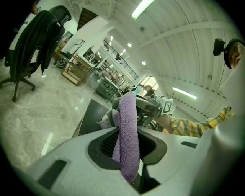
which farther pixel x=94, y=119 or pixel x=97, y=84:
Pixel x=97, y=84.
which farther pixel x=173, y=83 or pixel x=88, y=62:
Pixel x=173, y=83.
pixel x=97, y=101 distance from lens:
188 cm.
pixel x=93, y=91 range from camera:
221 cm.
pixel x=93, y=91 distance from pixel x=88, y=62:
115 cm.
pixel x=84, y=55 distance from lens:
201 cm.
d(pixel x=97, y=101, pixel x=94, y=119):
187 cm.
